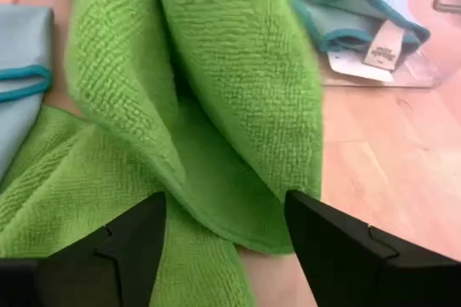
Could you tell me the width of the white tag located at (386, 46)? 0.024 m
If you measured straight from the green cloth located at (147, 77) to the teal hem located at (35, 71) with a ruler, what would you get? 0.097 m
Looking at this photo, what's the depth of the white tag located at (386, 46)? 0.220 m
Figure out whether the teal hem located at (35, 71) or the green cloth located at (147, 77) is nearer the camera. the green cloth
